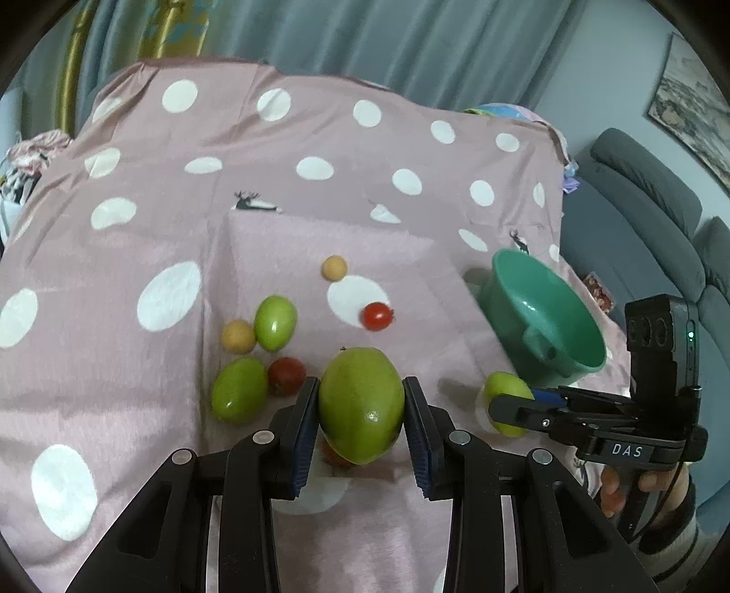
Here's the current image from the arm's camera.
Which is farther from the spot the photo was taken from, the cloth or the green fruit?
The cloth.
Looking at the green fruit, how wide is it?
About 32 millimeters.
